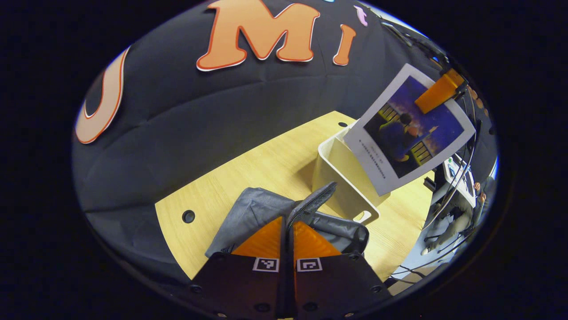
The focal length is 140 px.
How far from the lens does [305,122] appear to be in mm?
741

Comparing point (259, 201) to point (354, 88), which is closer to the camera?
point (259, 201)

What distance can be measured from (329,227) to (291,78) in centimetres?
56.8

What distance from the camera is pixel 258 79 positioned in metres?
0.36

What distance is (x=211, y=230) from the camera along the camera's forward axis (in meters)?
0.36

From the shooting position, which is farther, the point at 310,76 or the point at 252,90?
the point at 310,76

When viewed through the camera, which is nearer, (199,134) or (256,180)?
(199,134)

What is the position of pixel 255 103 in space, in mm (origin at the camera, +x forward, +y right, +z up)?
(434, -93, 225)

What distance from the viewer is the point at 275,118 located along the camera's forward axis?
0.56 meters

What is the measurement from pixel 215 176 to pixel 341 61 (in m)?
0.87

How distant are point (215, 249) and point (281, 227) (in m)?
0.34

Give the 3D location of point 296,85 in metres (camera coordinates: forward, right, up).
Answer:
(0.480, 0.054, 0.344)

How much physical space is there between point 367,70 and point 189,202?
54.28 inches

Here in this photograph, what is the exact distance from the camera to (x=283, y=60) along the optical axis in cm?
35.1

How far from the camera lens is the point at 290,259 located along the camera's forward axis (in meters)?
0.07

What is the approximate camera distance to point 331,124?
75.6 centimetres

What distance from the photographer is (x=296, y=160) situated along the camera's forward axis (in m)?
0.57
